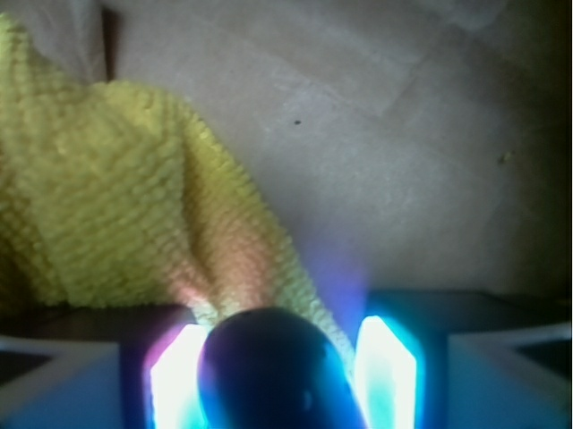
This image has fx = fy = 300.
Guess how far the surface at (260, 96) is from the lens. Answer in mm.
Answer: 62
